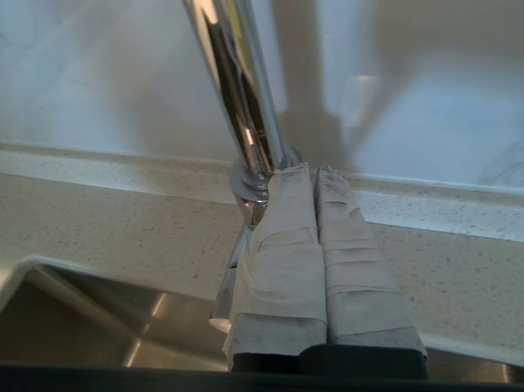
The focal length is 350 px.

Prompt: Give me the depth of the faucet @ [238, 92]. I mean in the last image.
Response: 16.3 cm

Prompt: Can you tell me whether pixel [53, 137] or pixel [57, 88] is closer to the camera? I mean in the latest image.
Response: pixel [57, 88]

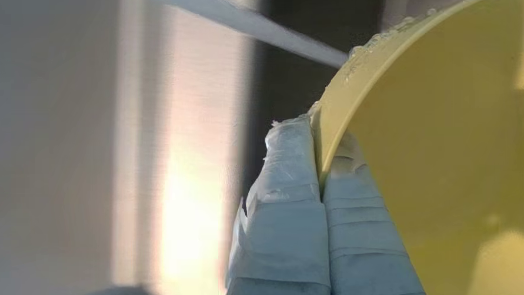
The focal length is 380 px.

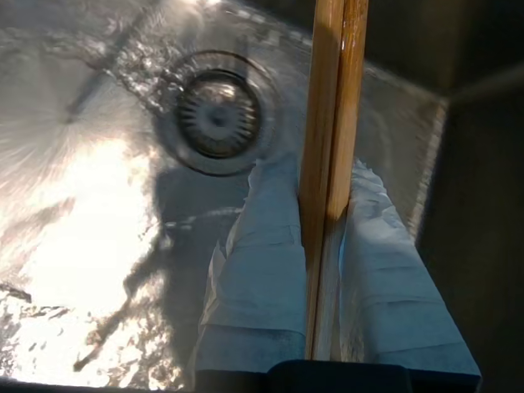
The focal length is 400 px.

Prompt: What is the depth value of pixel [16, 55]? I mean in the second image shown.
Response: 39.9 cm

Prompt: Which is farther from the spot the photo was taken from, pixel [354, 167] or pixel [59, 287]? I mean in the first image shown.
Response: pixel [59, 287]

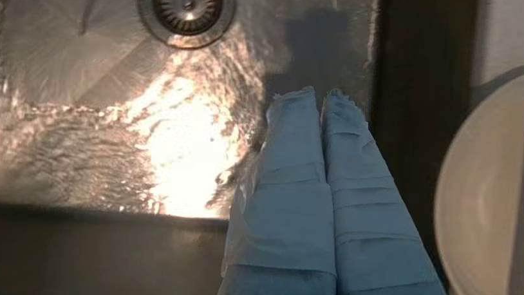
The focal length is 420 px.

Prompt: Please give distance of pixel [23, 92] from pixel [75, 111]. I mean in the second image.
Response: 5.4 cm

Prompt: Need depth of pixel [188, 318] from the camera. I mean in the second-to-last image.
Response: 36.7 cm

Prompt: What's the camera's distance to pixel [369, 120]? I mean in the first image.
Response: 23.5 cm

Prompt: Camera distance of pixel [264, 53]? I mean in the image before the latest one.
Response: 39.9 cm

